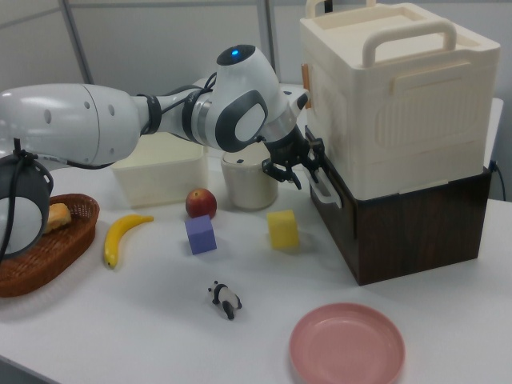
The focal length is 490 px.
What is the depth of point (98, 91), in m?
0.625
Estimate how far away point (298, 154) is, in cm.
96.9
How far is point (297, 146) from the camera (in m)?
0.933
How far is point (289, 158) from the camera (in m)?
0.979
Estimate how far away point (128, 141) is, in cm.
64.5
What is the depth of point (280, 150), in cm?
92.8
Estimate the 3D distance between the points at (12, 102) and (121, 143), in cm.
13.6
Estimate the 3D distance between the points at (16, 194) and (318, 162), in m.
0.613
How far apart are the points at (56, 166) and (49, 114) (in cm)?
6.8
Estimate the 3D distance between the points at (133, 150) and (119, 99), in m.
0.073
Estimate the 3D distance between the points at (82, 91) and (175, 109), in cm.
24.1
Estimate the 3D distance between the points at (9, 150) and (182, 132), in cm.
33.9
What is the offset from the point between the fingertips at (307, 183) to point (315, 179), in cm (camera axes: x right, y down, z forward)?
1.5, -0.8, -2.2
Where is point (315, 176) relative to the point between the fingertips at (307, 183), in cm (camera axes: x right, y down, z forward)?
1.4, -1.5, -2.3
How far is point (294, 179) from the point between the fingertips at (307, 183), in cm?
4.2
